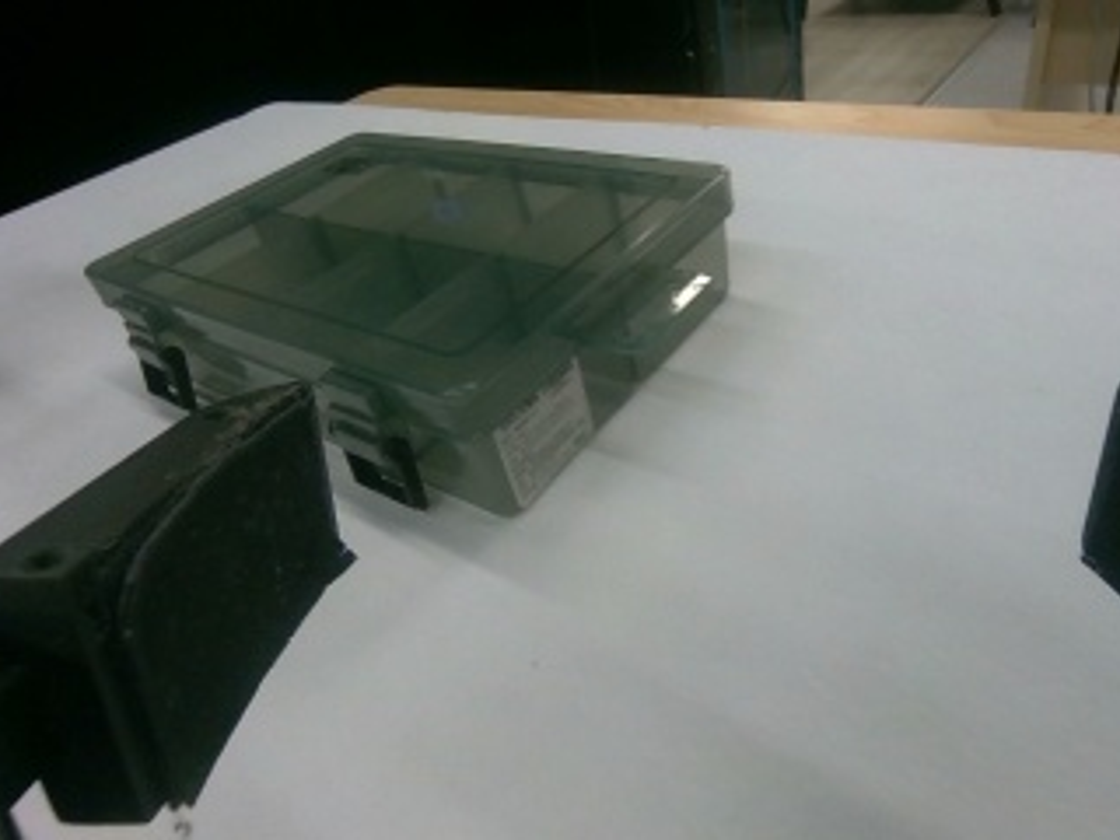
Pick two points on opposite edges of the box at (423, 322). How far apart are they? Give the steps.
Real span ~ 20.5 cm
Opposite edges: (100, 294), (676, 344)
Span in the image = sqrt((676 - 100)**2 + (344 - 294)**2) = 578 px
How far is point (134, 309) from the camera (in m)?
0.254
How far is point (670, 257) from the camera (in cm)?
23.4
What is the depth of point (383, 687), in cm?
17.2
